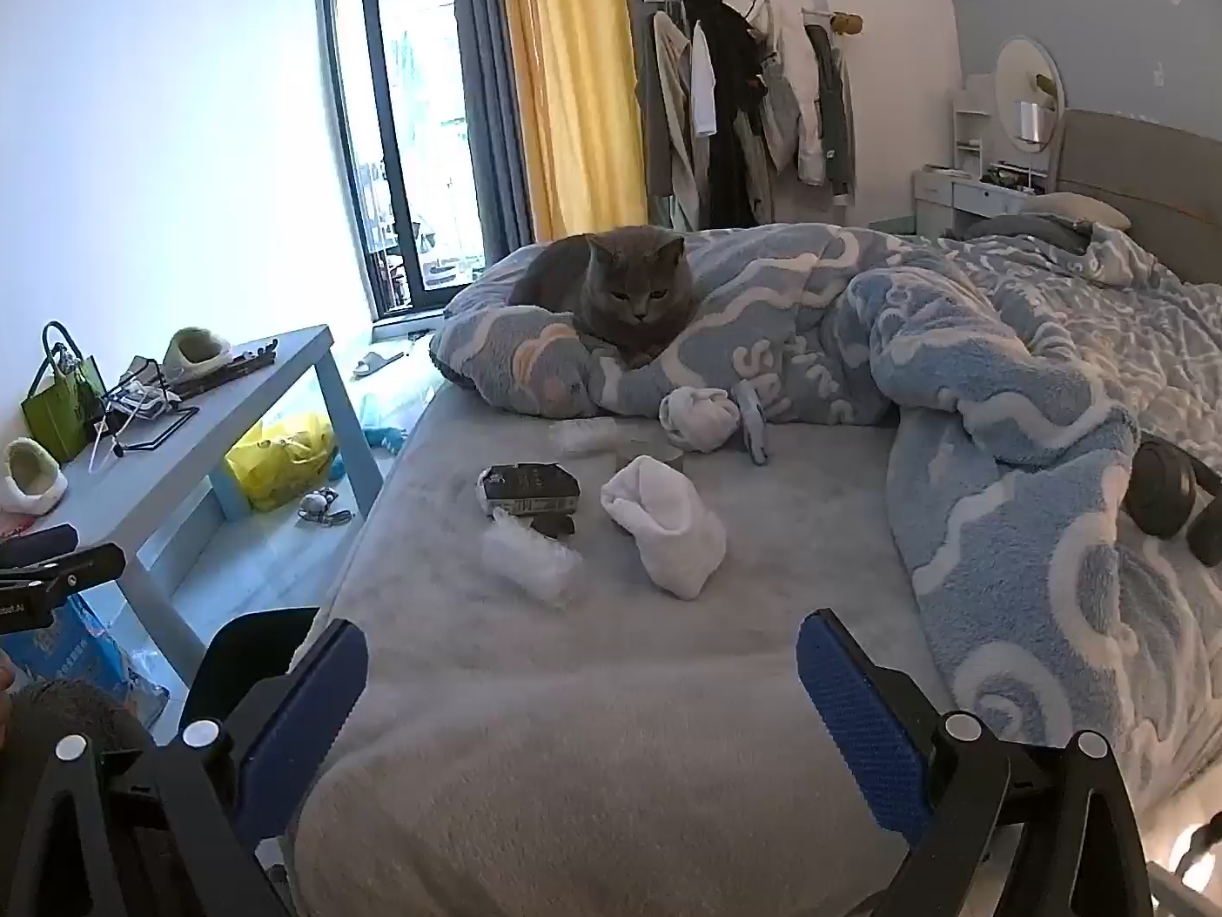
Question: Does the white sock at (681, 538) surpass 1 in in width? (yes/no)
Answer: yes

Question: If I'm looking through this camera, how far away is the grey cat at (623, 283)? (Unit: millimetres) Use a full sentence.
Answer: The distance between the lens and the grey cat at (623, 283) is 493 mm.

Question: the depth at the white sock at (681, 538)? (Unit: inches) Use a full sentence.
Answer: The camera sees the white sock at (681, 538) at a depth of 11.9 in.

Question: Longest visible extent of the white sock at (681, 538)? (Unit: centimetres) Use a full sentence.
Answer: The longest side of the white sock at (681, 538) is approximately 8.7 cm.

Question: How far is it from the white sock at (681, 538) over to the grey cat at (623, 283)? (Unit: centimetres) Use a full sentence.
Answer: The distance of the white sock at (681, 538) from the grey cat at (623, 283) is about 28.9 cm.

